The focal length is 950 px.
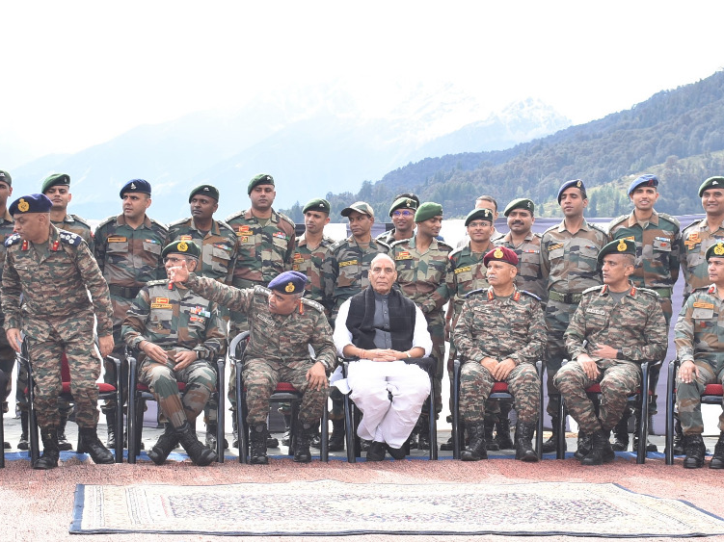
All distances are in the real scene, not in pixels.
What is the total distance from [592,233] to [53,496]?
3.84 meters

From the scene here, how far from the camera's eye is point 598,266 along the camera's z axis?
20.3 ft

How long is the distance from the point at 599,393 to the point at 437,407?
100 centimetres

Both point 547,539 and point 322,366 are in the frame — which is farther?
point 322,366

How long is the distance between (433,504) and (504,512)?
1.07ft

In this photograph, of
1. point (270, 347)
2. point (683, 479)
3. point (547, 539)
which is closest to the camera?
point (547, 539)

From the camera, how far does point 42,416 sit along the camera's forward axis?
17.1 ft

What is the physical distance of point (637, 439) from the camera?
560 centimetres

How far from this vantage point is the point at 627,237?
252 inches

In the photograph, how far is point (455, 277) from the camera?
255 inches

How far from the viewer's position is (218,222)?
22.1ft

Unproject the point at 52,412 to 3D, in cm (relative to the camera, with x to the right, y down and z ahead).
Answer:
(-166, 76, 520)

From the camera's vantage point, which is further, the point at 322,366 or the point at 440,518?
the point at 322,366

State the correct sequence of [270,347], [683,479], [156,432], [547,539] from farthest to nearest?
[156,432]
[270,347]
[683,479]
[547,539]

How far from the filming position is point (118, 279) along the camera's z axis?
648cm

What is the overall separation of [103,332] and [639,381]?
3084 millimetres

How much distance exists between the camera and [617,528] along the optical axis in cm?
360

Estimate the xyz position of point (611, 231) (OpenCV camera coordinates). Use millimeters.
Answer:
(1743, -276, 6589)

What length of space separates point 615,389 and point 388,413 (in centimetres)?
132

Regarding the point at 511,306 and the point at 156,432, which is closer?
the point at 511,306

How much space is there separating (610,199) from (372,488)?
69149mm

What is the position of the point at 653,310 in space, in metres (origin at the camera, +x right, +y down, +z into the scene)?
(1.78, 0.24, 5.77)

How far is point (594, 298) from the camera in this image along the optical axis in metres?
5.89
